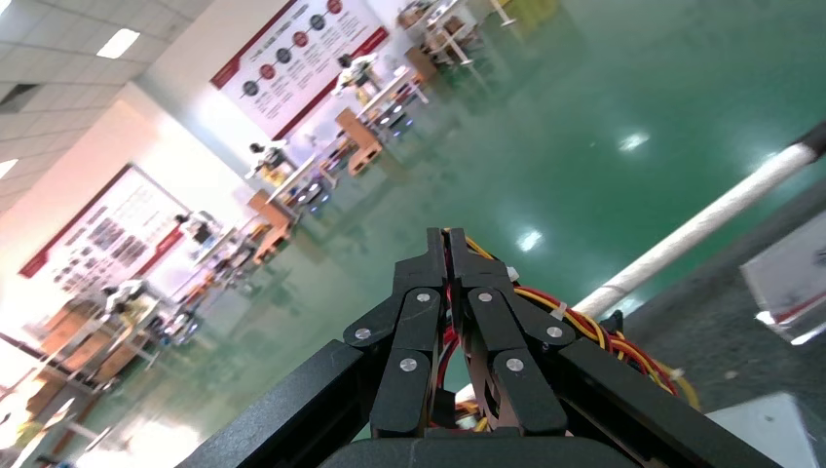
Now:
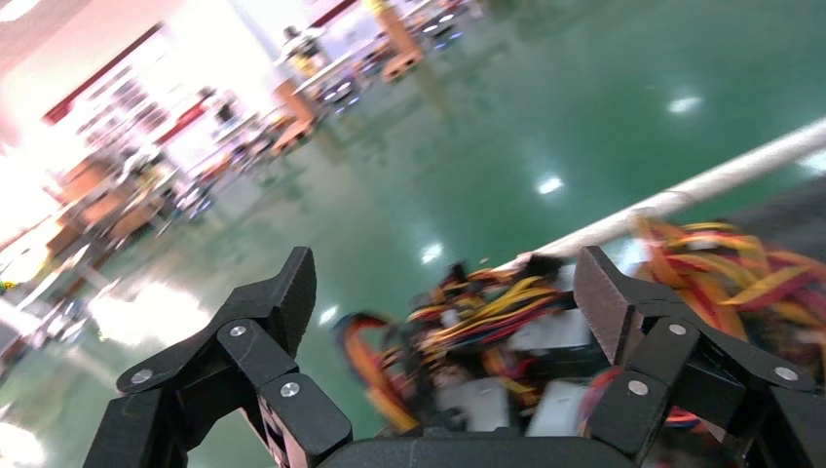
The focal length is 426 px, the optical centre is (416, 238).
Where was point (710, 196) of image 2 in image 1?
[649, 276]
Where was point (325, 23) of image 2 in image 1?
[286, 135]
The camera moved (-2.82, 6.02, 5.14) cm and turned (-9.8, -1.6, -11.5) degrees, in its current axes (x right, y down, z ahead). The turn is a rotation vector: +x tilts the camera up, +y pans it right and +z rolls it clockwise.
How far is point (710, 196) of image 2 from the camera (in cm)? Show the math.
Same point in image 1: (649, 276)
Lens distortion: small
Without the rotation = (649, 276) rotated by (9.8, 1.6, 11.5) degrees = (657, 251)
Shift in y = 251 - 196 = 55 px
Pixels from centre = 251 - 238 = 13 px
Depth = (focal length * move down - pixels from centre * move ahead) / shift = (426 * 6.02 - 13 * 5.14) / 55 = (2564.52 - 66.82) / 55 = 2497.7 / 55 = 45.4 cm
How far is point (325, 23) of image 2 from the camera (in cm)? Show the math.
Same point in image 1: (286, 135)
Lens distortion: small
Without the rotation = (286, 135) rotated by (9.8, 1.6, 11.5) degrees = (323, 31)
Shift in y = 31 - 23 = 8 px, too small to triangulate
Depth by eye ~ 576.9 cm
